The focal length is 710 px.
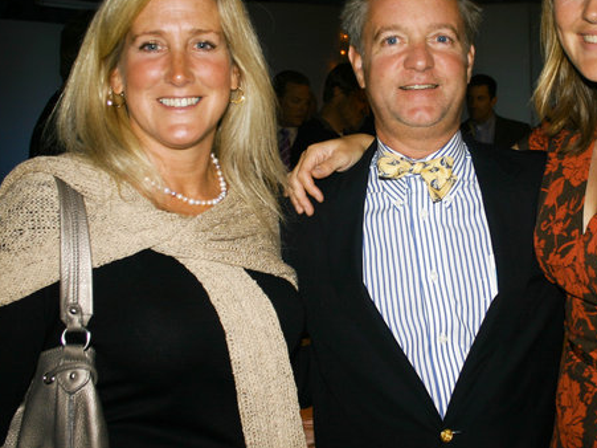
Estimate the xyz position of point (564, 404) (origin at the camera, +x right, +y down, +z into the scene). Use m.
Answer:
(0.66, 0.45, 1.72)

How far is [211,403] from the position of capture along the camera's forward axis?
1672mm

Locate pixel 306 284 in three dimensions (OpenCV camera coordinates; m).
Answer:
(0.02, 0.16, 1.93)

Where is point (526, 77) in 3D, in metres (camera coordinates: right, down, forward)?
(3.40, -2.19, 10.18)

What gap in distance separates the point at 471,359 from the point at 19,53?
30.8ft

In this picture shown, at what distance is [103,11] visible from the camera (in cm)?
183

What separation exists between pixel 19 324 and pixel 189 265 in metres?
0.38

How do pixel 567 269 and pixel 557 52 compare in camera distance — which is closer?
pixel 567 269

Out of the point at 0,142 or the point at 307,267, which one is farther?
the point at 0,142

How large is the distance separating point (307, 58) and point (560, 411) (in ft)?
29.0

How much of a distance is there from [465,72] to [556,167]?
387 millimetres

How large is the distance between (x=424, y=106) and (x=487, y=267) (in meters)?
0.47

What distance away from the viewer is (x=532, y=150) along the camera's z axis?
2.05m

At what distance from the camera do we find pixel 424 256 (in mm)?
1840

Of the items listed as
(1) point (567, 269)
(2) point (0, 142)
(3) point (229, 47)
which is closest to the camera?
(1) point (567, 269)

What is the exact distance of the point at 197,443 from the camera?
5.41ft

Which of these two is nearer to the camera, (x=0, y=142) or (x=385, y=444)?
(x=385, y=444)

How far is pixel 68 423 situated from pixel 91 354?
0.14 metres

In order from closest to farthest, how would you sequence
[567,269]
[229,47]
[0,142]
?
[567,269] → [229,47] → [0,142]

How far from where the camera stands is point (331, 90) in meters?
5.87

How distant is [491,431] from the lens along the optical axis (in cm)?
166

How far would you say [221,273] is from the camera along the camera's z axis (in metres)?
1.73

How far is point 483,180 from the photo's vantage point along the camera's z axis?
192 cm
